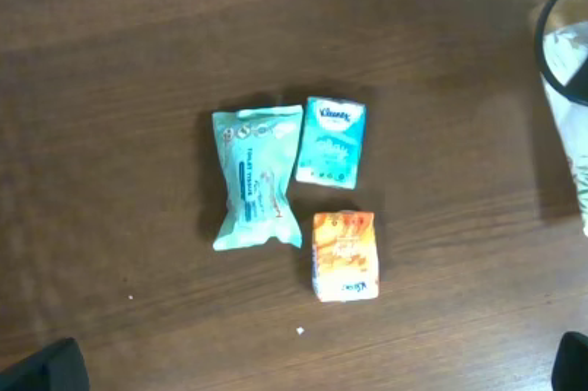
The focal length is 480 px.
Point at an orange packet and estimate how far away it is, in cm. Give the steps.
Position in the image: (346, 279)
Edge pixels: (345, 212), (345, 299)
Apparent size = 299 − 212 = 87 px
Physical size ≈ 7.4 cm
Distance from the camera = focal length × physical size / apparent size = 480 × 7.4 / 87 = 40.8 cm
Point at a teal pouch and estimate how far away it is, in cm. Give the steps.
Position in the image: (256, 133)
Edge pixels: (257, 110), (257, 244)
Apparent size = 244 − 110 = 134 px
Physical size ≈ 11.5 cm
Distance from the camera = focal length × physical size / apparent size = 480 × 11.5 / 134 = 41.2 cm
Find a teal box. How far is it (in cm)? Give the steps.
Position in the image: (333, 129)
Edge pixels: (325, 184), (338, 100)
Apparent size = √((338 − 325)² + (184 − 100)²) = 85 px
Physical size ≈ 7.4 cm
Distance from the camera = focal length × physical size / apparent size = 480 × 7.4 / 85 = 41.8 cm
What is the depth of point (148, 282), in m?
0.418
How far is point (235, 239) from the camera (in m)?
0.394
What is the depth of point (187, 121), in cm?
43.1
